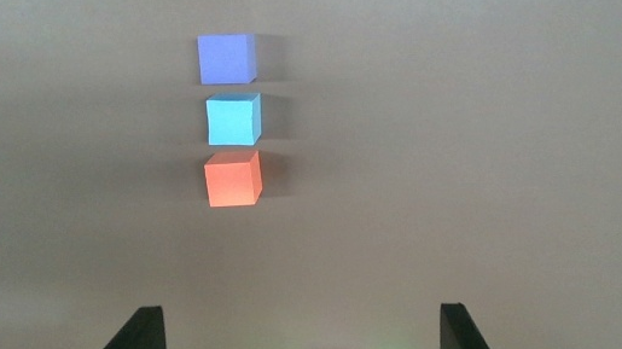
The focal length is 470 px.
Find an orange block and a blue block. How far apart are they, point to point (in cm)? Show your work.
Orange block: at (232, 173), depth ≈ 61.9 cm
Blue block: at (232, 112), depth ≈ 59.5 cm
Gap across the image ≈ 7.9 cm
Depth gap = 61.9 - 59.5 = 2.4 cm
Distance = sqrt(gap across the image^2 + depth gap^2) = sqrt(7.9^2 + 2.4^2) = 8.3 cm
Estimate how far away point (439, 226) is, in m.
0.695
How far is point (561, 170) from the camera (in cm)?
66.4
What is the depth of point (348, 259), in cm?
71.4
